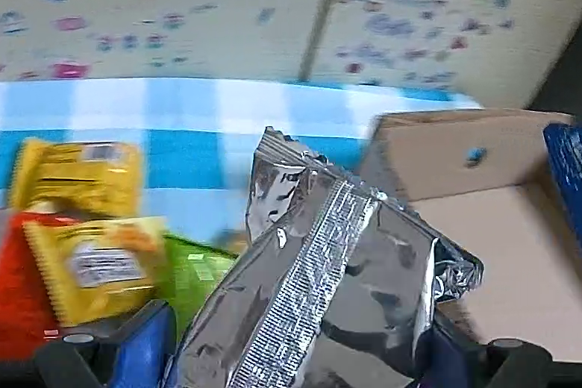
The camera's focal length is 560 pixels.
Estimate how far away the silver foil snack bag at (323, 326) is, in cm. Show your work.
Real size ~ 5.2 cm
Opposite edges: (225, 275), (419, 377)
Size in the image = sqrt((419 - 225)**2 + (377 - 275)**2) = 219 px
Depth = focal length * real size / size in the image = 560 * 5.2 / 219 = 13.3 cm
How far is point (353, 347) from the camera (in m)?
0.123
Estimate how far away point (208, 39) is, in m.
0.411
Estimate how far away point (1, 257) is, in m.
0.260
